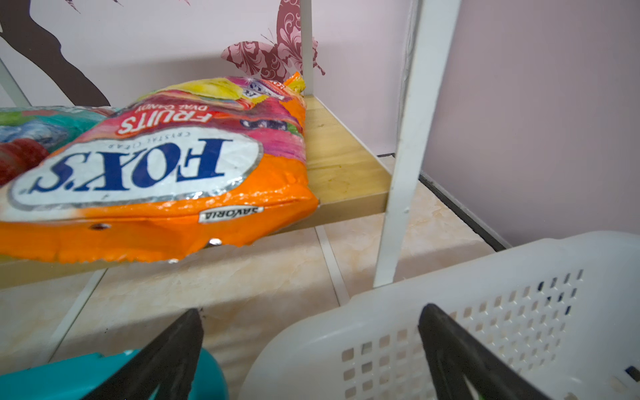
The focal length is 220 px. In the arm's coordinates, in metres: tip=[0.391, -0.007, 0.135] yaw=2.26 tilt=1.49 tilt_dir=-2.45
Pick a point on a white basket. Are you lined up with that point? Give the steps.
White basket: pixel (545, 299)
Going straight down, the gripper lands at: (308, 318)
Error right in the picture ≈ 0.143 m
Error up in the picture ≈ 0.030 m
Picture right, in the arm's axes = (cos(yaw), sin(yaw)) = (cos(2.26), sin(2.26)) = (-0.636, 0.772)
Picture up, in the arm's axes = (-sin(yaw), cos(yaw)) = (-0.772, -0.636)
Move = error right × picture right + error up × picture up = 0.143 × (-0.636, 0.772) + 0.030 × (-0.772, -0.636) = (-0.114, 0.091) m
Goal = tip + move = (0.391, -0.007) + (-0.114, 0.091) = (0.277, 0.084) m
Distance to move = √((-0.114)² + 0.091²) = 0.146 m
Lined up (within 0.02 m)? 0.146 ≥ 0.02, so no
